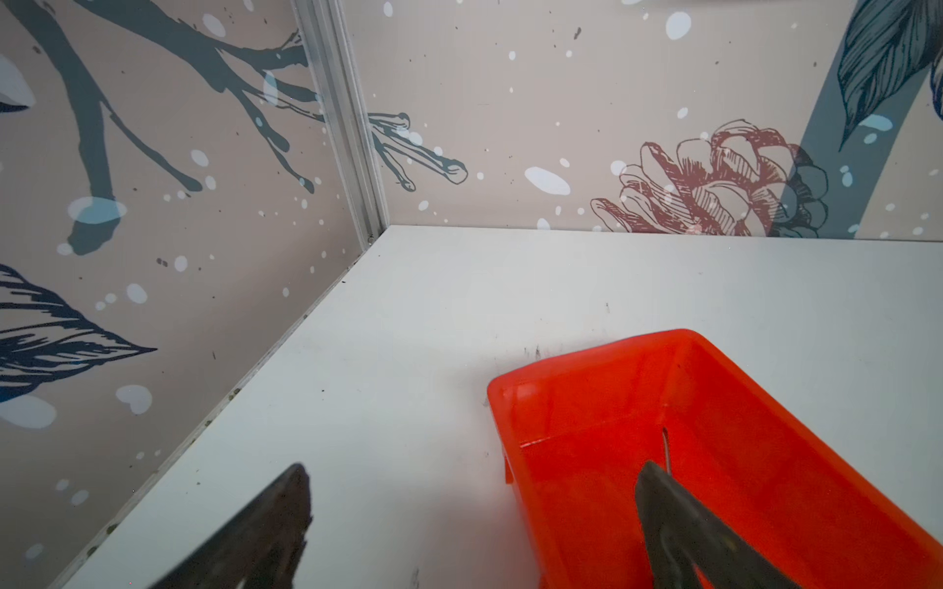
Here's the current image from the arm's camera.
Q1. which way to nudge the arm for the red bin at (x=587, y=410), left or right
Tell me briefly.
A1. Relative to the end effector, the red bin at (x=587, y=410) falls on the right.

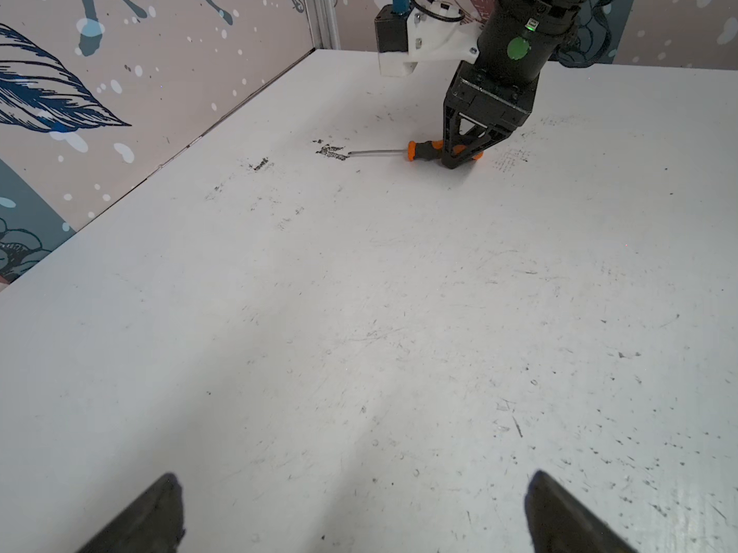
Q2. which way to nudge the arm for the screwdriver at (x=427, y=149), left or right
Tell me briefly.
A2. Relative to the end effector, the screwdriver at (x=427, y=149) falls on the right.

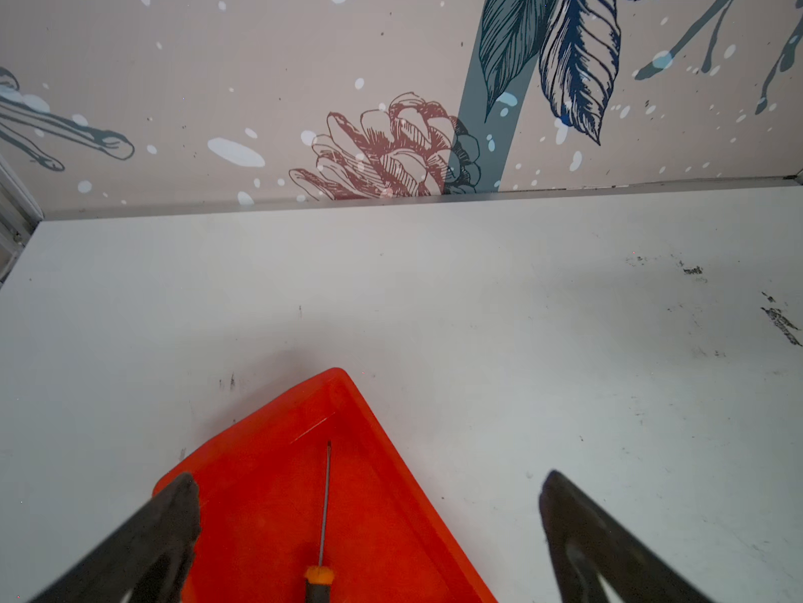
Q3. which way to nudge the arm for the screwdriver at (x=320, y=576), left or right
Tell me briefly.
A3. Relative to the end effector, the screwdriver at (x=320, y=576) falls on the left.

